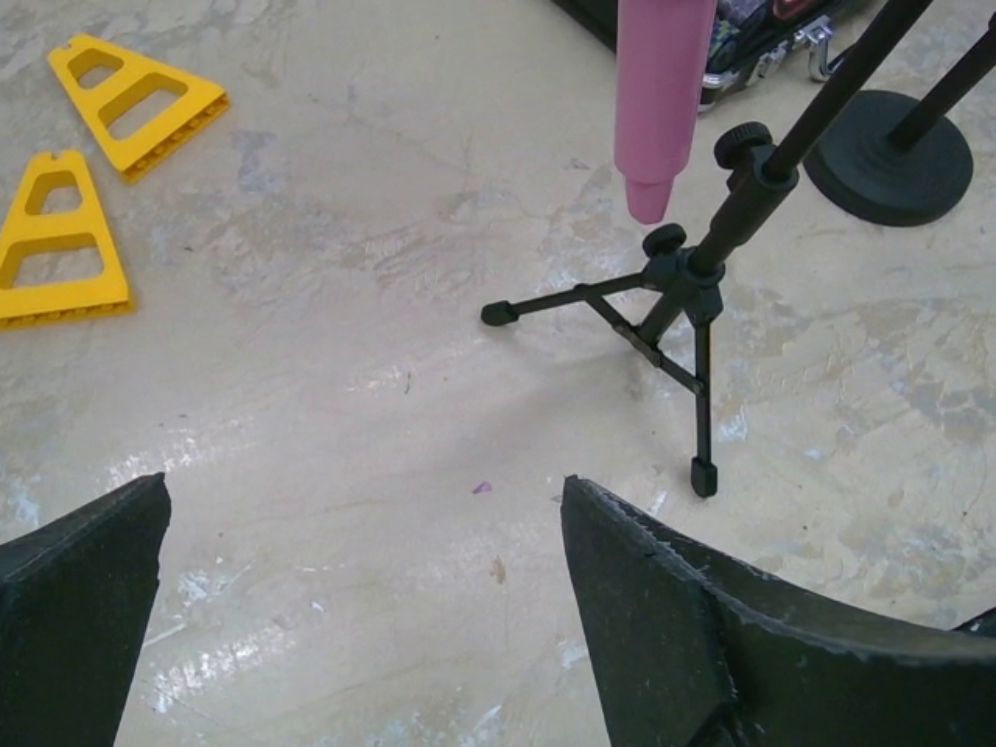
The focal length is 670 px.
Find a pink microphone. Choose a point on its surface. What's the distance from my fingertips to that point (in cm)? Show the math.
Where the fingertips would meet: at (364, 489), depth ~ 14.8 cm
Pink microphone: at (663, 38), depth ~ 23.7 cm
Ahead = object depth - fingertip depth = 23.7 - 14.8 = 8.9 cm
Right of the fingertips ~ 10.2 cm
Down from the fingertips ~ -14.6 cm
Distance = sqrt(ahead**2 + right**2 + down**2) = sqrt(8.9**2 + 10.2**2 + (-14.6)**2) = 19.9 cm
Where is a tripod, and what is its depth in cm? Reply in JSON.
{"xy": [680, 273], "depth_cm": 32.2}
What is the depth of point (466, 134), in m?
0.475
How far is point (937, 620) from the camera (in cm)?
35.2
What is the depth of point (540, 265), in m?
0.434
